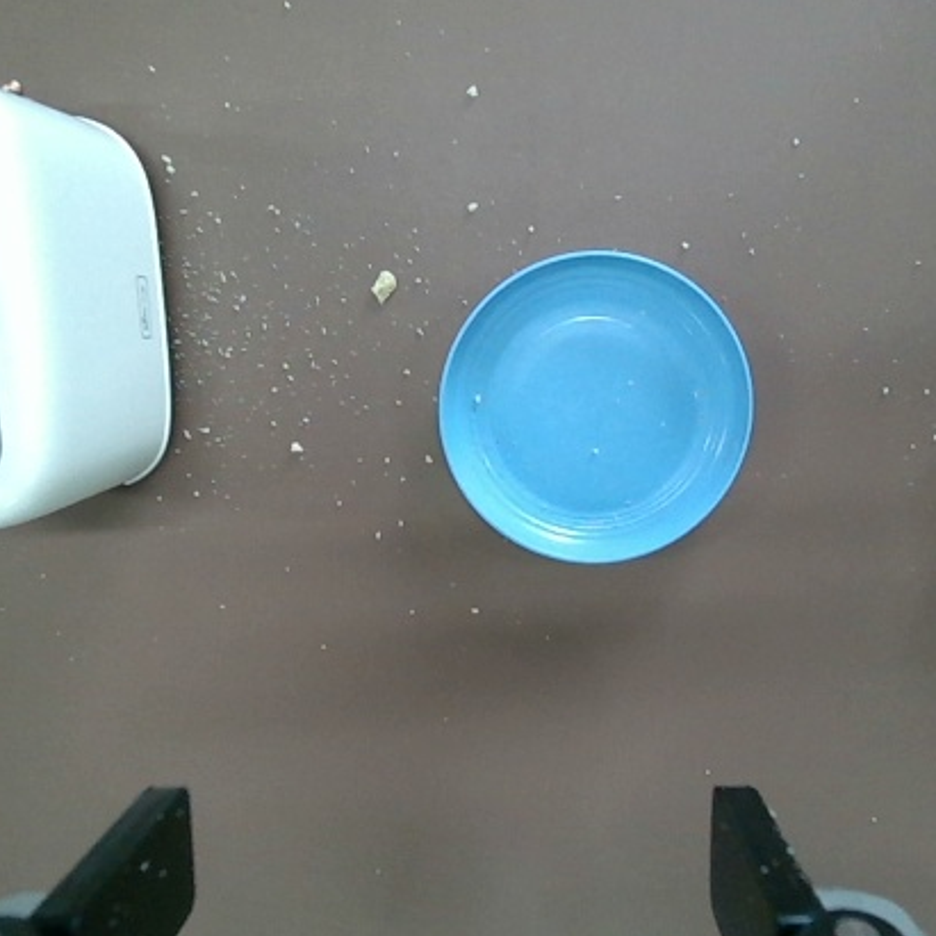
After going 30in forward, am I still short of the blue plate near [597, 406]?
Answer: No.
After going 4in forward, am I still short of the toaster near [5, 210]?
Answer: Yes.
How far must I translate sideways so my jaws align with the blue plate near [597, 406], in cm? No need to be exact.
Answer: 7 right
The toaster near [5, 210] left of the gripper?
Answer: Yes.
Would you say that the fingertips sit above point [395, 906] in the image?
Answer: Yes.
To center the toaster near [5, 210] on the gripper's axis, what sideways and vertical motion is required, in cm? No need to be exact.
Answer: 23 left, 16 up
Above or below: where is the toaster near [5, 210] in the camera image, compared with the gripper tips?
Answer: Above.
